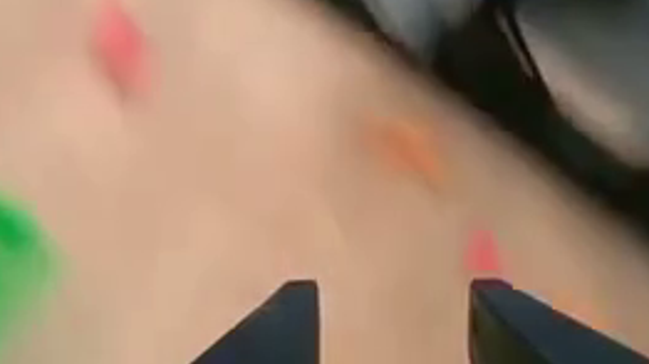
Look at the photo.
the spot at (541, 236) distance from lens: 22 inches
more remote of the spot at (340, 122) and the spot at (196, 340): The spot at (340, 122)
depth at the spot at (271, 281): 16 inches
the spot at (50, 78) depth value: 16 inches
range to the spot at (620, 167): 26 inches
